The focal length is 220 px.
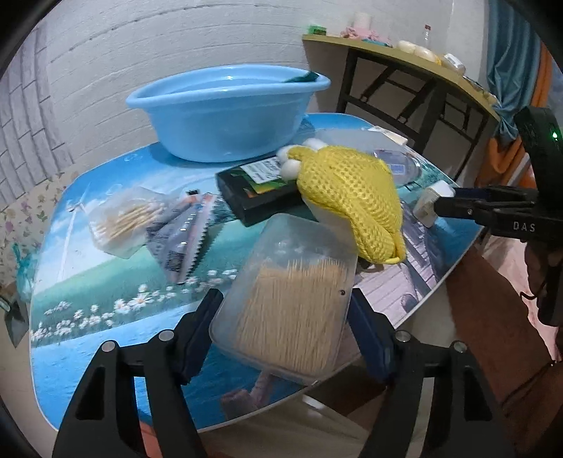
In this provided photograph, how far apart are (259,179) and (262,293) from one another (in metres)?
0.102

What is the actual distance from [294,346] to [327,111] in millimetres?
1008

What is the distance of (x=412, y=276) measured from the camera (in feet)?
0.491

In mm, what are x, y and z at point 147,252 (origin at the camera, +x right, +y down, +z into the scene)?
(-108, 14, 148)

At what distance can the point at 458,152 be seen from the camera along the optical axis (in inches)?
42.13

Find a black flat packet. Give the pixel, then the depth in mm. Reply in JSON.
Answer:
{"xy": [260, 190], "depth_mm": 165}

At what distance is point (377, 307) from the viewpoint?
132 mm

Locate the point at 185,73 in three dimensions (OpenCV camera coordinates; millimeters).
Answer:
(-162, -271, 257)

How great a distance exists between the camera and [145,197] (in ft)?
0.489

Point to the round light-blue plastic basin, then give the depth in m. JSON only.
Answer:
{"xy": [225, 113], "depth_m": 0.164}

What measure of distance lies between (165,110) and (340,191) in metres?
0.170

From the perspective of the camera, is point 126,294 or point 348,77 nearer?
point 126,294

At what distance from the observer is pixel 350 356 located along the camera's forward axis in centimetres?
11.1

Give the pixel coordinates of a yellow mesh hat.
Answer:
(352, 197)

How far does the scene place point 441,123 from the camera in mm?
1050

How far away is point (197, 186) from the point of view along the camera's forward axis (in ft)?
0.665

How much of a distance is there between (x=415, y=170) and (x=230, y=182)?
214 mm

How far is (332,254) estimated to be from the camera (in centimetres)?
12.4

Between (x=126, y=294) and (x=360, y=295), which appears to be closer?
(x=360, y=295)

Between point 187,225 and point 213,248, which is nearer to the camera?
point 187,225
